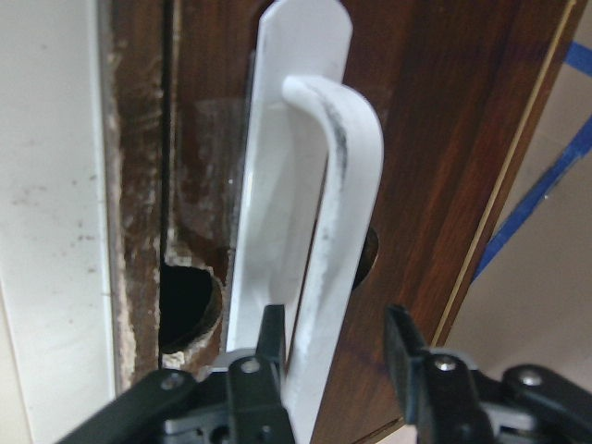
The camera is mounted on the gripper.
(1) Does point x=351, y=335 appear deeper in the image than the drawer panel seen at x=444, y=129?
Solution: yes
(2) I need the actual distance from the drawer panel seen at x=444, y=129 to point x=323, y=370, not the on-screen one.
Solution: 10.8 cm
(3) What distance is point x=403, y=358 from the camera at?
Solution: 12.4 cm
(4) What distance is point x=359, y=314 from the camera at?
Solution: 21.2 cm
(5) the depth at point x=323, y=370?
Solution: 14.1 cm
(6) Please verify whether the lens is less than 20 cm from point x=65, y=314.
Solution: yes
